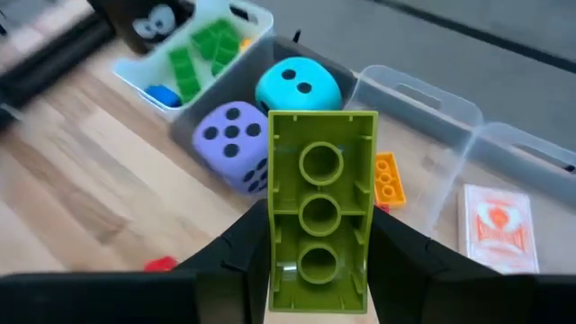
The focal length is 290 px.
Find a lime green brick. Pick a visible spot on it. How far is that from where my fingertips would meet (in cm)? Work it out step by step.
Where the fingertips would meet: pixel (317, 213), depth ≈ 10.9 cm
Lime green brick: pixel (322, 140), depth ≈ 9.8 cm
Ahead = object depth − fingertip depth = 9.8 − 10.9 = -1.1 cm
Right of the fingertips ≈ 0.1 cm
Down from the fingertips ≈ -2.6 cm
Distance = √(ahead² + right² + down²) = √((-1.1)² + 0.1² + (-2.6)²) = 2.8 cm
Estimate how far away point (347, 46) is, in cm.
171.4
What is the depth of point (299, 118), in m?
0.093
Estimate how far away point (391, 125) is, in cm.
40.2
